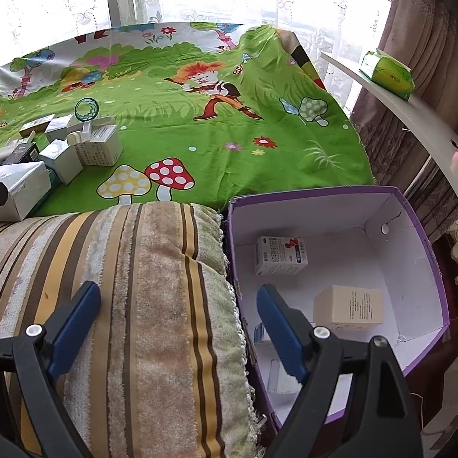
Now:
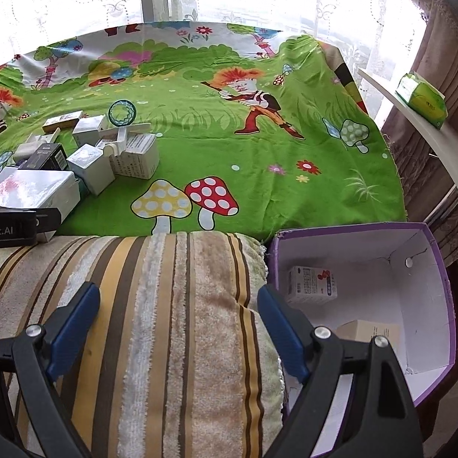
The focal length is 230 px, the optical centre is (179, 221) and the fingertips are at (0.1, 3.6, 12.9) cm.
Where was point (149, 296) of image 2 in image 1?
[98, 248]
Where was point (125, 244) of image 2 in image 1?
[84, 214]
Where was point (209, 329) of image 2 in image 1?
[152, 273]
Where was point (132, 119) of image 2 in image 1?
[96, 114]
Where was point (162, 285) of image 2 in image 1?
[112, 239]
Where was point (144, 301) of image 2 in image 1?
[94, 252]
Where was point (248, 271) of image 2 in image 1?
[197, 229]
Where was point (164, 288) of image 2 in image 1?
[112, 242]
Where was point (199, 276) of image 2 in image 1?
[145, 231]
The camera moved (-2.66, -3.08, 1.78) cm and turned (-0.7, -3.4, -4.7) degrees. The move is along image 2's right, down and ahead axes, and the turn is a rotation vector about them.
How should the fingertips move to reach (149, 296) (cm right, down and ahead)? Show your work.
Match in image 1: (98, 248)
Lens distortion: small
Corrected for the turn = (98, 248) rotated by (0.7, 3.4, 4.7) degrees = (111, 239)
Disparity in y = 239 - 296 = -57 px
Pixels from centre = 239 - 221 = 18 px
Depth = (focal length · move down - pixels from centre · move ahead) / disparity = (230 · (-3.08) - 18 · 1.78) / (-57) = (-708.4 - 32.04) / (-57) = -740.44 / (-57) = 13.0 cm
Right of the camera ≈ -1.8 cm
Down from the camera ≈ 4.5 cm
From the fingertips = (right, down, depth) - fingertips = (-1.8, 4.5, 13.0) - (0.1, 3.6, 12.9) = (-1.9, 0.9, 0.1) cm
Between the fingers? yes
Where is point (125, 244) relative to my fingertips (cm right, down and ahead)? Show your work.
Match in image 1: (84, 214)
Lens distortion: small
Corrected for the turn = (84, 214) rotated by (0.7, 3.4, 4.7) degrees = (101, 204)
Disparity in y = 204 - 244 = -40 px
Pixels from centre = 204 - 221 = -17 px
Depth = (focal length · move down - pixels from centre · move ahead) / disparity = (230 · (-3.08) - (-17) · 1.78) / (-40) = (-708.4 - (-30.26)) / (-40) = -678.14 / (-40) = 17.0 cm
Right of the camera = (x - centre x) · depth / focal length = (125 - 179) · 17.0 / 230 = -4.0 cm
Down from the camera = (y - centre y) · depth / focal length = (244 - 221) · 17.0 / 230 = 1.7 cm
From the fingertips = (right, down, depth) - fingertips = (-4.0, 1.7, 17.0) - (0.1, 3.6, 12.9) = (-4.1, -1.9, 4.1) cm
Between the fingers? no
